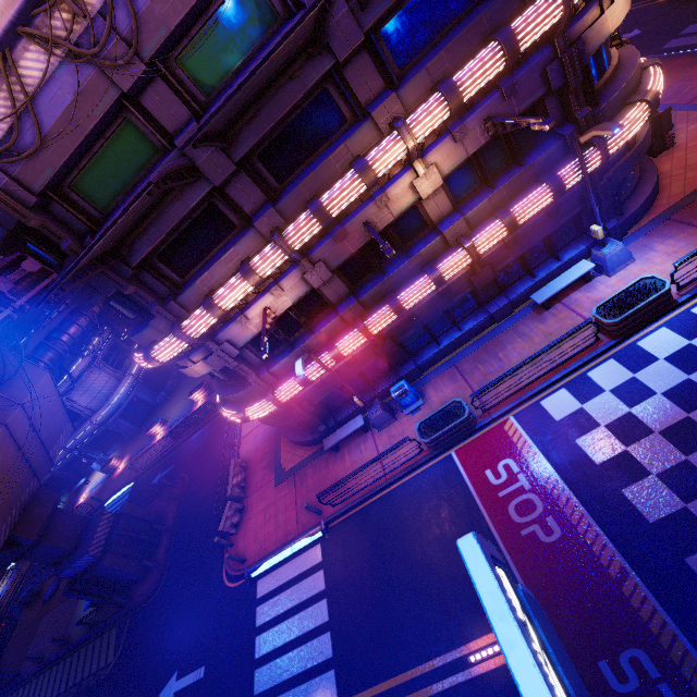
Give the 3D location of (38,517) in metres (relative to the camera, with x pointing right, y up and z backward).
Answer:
(-16.99, -9.29, -19.11)

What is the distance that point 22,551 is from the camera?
61.8ft

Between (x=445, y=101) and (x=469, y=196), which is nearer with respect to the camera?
(x=445, y=101)

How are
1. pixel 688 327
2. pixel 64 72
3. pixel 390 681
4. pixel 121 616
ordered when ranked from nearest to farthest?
pixel 64 72 → pixel 390 681 → pixel 688 327 → pixel 121 616

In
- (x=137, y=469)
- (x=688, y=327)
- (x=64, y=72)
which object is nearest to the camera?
(x=64, y=72)

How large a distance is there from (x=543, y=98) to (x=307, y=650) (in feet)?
68.4

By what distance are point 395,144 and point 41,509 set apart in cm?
2554

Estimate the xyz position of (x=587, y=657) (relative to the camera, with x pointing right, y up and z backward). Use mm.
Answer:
(5702, -7364, -8312)

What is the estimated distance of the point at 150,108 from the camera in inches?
392

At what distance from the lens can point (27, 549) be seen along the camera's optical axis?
18969 millimetres

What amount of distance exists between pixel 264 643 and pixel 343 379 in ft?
36.0

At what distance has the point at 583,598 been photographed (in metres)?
8.97

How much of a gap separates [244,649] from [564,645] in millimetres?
12100

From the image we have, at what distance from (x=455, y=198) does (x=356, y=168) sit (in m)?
4.65

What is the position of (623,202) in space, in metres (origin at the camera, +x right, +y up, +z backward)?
(11.44, 6.09, -14.49)

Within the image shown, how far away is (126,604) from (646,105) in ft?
111

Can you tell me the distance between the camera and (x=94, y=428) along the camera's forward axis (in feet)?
118

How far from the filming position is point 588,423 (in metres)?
11.3

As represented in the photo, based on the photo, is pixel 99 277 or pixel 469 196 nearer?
pixel 99 277

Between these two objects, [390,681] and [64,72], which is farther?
[390,681]

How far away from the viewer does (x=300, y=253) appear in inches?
477

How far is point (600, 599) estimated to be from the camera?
876 cm

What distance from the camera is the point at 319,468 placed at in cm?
1747
